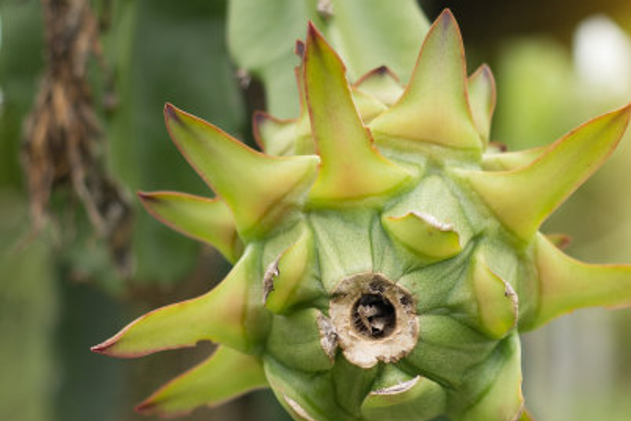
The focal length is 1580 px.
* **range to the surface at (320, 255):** 31.4 cm
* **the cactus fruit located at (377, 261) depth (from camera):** 31.1 cm
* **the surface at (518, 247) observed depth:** 32.9 cm
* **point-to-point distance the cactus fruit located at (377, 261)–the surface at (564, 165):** 4.4 cm
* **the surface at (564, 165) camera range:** 32.3 cm
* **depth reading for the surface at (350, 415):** 32.4 cm
